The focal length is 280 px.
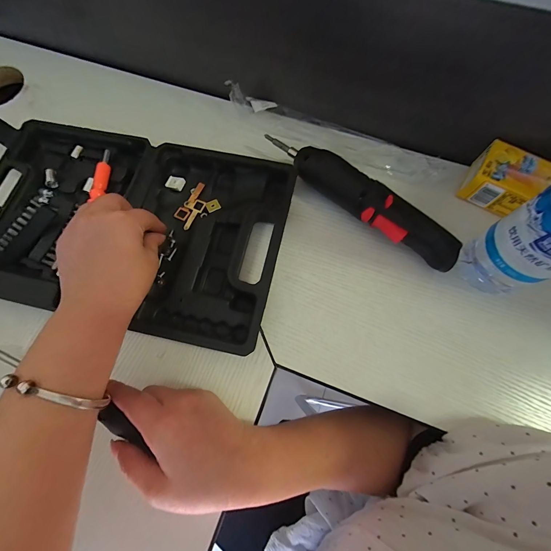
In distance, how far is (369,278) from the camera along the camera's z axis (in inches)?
11.63

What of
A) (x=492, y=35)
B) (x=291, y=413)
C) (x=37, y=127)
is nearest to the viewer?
(x=492, y=35)

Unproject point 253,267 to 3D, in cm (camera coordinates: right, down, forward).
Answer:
(-2.4, -0.9, 30.2)

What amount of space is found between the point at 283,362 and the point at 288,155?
22.9 cm

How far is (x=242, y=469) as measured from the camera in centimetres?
20.0

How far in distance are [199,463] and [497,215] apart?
1.243 feet

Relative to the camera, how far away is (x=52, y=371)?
0.171 m

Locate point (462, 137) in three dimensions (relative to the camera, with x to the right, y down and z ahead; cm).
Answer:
(22.2, -16.4, 32.8)

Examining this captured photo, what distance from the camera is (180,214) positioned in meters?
0.312

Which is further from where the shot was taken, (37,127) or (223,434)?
(37,127)

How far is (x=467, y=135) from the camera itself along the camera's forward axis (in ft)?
1.056

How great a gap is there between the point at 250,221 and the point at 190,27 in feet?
0.834

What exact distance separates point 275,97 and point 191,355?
1.133 ft

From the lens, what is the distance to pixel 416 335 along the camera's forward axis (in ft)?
0.903

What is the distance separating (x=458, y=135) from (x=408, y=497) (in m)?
0.386

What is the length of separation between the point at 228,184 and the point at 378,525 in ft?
1.170

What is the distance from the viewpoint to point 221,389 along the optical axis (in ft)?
0.861

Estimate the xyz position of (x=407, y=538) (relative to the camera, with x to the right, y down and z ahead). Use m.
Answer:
(0.097, 0.195, 0.204)

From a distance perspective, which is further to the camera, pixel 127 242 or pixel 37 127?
pixel 37 127

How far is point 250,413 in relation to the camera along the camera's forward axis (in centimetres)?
25.6

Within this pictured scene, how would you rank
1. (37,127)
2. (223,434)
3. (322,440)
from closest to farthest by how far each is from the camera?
(223,434) → (322,440) → (37,127)

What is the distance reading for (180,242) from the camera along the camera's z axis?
306 millimetres

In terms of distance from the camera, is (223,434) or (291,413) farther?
(291,413)
